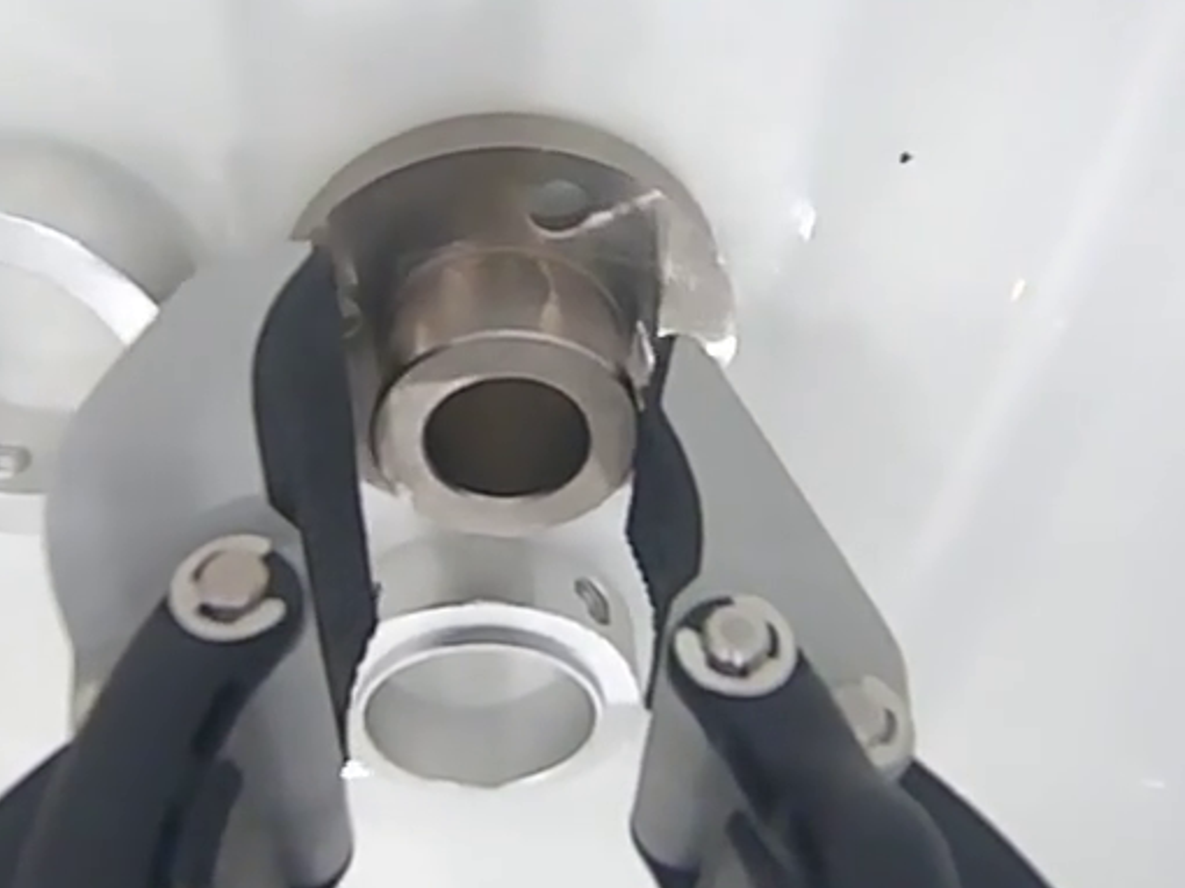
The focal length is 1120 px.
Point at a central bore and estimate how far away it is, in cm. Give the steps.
Position in the image: (505, 435)
Endpoints: (421, 437), (591, 437)
Size in pixels = 591 − 421 = 170 px
True size ≈ 1.9 cm
Depth = focal length × true size / size in pixels = 1120 × 1.9 / 170 = 12.5 cm
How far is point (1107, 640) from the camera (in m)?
0.178
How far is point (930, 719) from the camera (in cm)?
19.3
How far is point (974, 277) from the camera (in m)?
0.138
